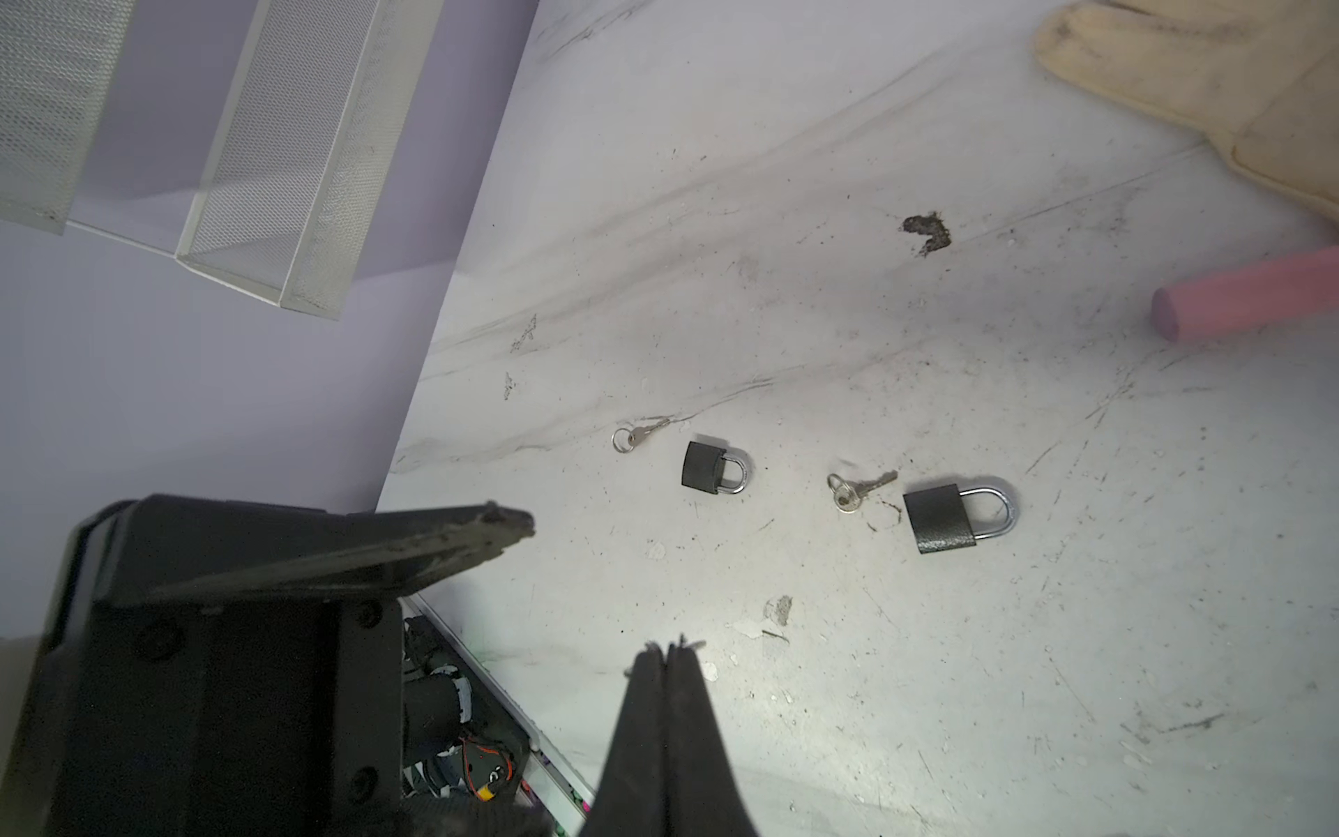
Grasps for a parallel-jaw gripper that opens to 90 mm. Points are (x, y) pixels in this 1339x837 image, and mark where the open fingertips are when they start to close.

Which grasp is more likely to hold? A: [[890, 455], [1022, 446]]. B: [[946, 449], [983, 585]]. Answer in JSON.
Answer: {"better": "B", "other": "misses"}

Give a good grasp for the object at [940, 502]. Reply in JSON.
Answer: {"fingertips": [[945, 465], [979, 568]]}

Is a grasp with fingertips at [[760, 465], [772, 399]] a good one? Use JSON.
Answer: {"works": false, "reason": "misses"}

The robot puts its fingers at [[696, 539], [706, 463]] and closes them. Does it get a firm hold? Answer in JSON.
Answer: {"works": false, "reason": "finger_hits_object"}

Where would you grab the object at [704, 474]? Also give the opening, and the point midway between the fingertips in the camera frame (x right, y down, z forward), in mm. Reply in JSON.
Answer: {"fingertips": [[710, 508], [725, 433]], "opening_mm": 53, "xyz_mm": [42, 45, 345]}

